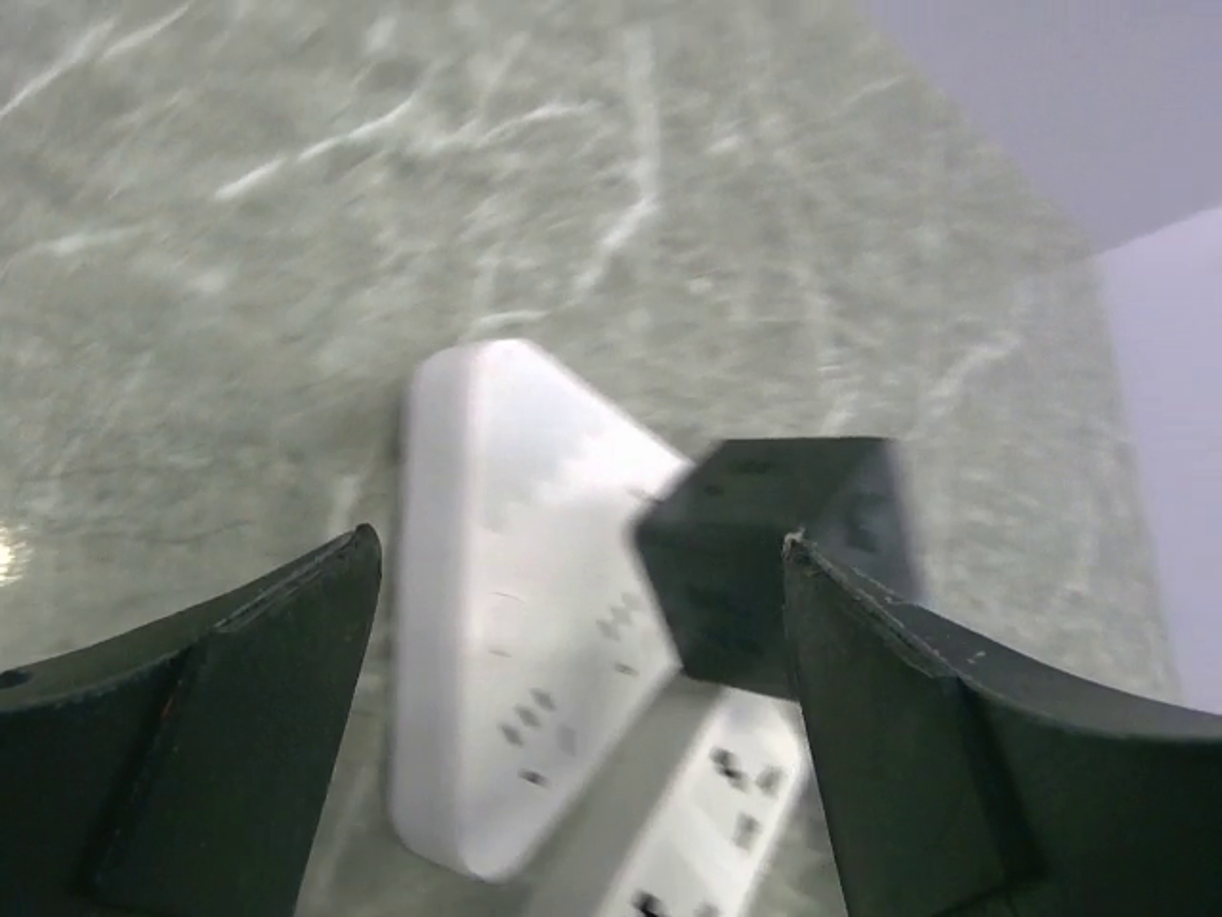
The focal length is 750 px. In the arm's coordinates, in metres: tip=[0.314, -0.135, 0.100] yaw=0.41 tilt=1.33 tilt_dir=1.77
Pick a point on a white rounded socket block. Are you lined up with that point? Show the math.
White rounded socket block: pixel (531, 640)
Spot straight below the gripper: (465, 584)
Offset right in the image ~ 0.023 m
Offset up in the image ~ -0.011 m
Image right, in the arm's axes = (cos(yaw), sin(yaw)) = (cos(0.41), sin(0.41)) = (0.917, 0.399)
Image up, in the arm's axes = (-sin(yaw), cos(yaw)) = (-0.399, 0.917)
Move = offset right * image right + offset up * image up = 0.023 * (0.917, 0.399) + (-0.011) * (-0.399, 0.917) = (0.025, -0.001) m
New position = tip + move = (0.314, -0.135) + (0.025, -0.001) = (0.339, -0.136) m
Distance to move = sqrt(0.025**2 + (-0.001)**2) = 0.025 m
Lined up (within 0.02 m)? 0.025 >= 0.02, so no
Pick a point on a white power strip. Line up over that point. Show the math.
White power strip: pixel (676, 835)
Spot straight below the gripper: (465, 584)
Offset right in the image ~ 0.085 m
Offset up in the image ~ -0.061 m
Image right, in the arm's axes = (cos(yaw), sin(yaw)) = (cos(0.41), sin(0.41)) = (0.917, 0.399)
Image up, in the arm's axes = (-sin(yaw), cos(yaw)) = (-0.399, 0.917)
Move = offset right * image right + offset up * image up = 0.085 * (0.917, 0.399) + (-0.061) * (-0.399, 0.917) = (0.102, -0.022) m
New position = tip + move = (0.314, -0.135) + (0.102, -0.022) = (0.416, -0.157) m
Distance to move = sqrt(0.102**2 + (-0.022)**2) = 0.104 m
Lined up already (within 0.02 m)? 0.104 >= 0.02, so no
